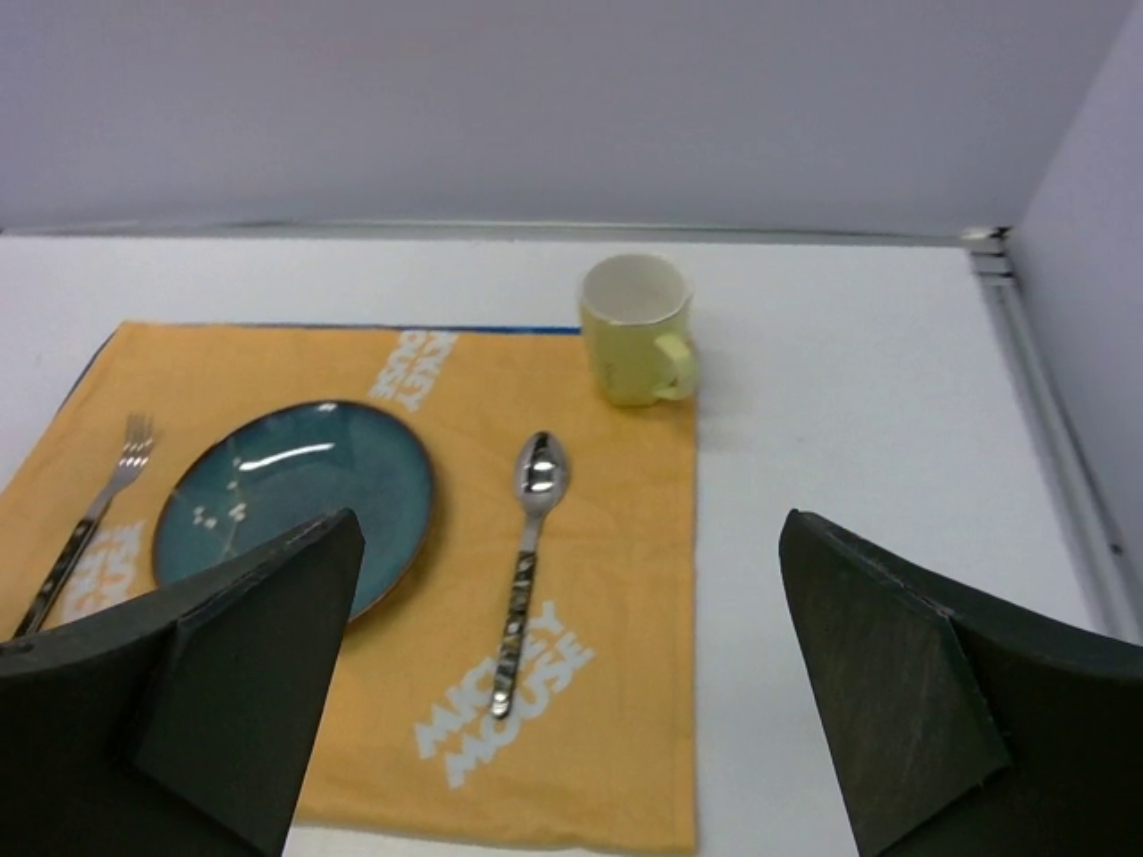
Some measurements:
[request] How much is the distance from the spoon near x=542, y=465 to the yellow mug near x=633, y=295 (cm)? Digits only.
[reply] 14.9
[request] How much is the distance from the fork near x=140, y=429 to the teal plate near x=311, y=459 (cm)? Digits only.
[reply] 17.7
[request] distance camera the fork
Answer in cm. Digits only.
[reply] 61.5
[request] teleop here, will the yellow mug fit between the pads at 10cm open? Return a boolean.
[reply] True
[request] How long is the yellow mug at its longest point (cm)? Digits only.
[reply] 11.8
